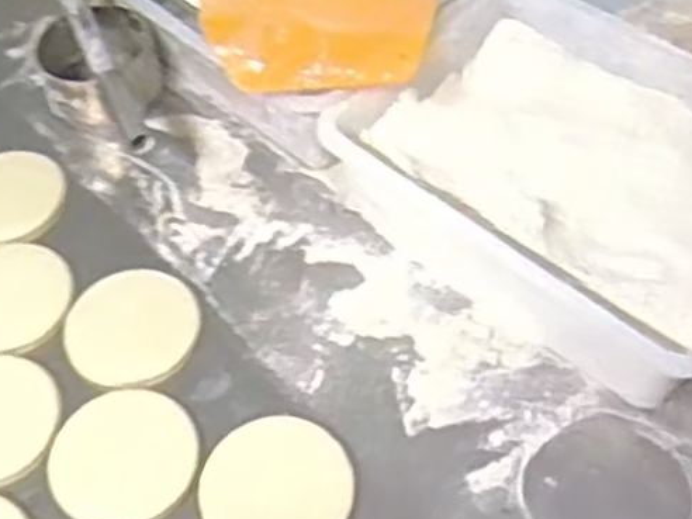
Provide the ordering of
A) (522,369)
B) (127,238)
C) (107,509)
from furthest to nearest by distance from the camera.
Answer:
1. (127,238)
2. (522,369)
3. (107,509)

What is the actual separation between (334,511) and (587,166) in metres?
0.343

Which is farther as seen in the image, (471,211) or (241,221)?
(241,221)

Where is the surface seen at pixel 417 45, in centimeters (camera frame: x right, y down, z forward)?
(5.7, -17.1, 77.7)

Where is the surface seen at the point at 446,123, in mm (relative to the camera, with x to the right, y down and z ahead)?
(83, -113, 814)

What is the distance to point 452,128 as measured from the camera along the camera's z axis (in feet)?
2.666

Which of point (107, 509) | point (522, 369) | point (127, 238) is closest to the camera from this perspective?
point (107, 509)

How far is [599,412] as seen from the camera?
712 mm

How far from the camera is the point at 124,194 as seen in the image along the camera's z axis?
85.2 centimetres

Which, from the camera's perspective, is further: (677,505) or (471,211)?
(471,211)

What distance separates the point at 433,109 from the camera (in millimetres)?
821

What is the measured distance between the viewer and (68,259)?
807 mm

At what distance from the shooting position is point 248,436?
27.51 inches

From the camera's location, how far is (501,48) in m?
0.863

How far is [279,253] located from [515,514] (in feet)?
0.911

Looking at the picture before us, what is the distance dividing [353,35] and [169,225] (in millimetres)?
224

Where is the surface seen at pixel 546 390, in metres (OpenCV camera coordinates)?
(0.144, 0.094, 0.723)

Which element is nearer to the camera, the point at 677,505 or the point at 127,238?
the point at 677,505

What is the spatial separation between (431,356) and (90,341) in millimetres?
261

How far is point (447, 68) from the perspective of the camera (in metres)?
0.841

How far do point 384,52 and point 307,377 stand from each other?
26.1cm

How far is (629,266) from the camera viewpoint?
2.449 feet

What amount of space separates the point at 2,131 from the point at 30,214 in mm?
109
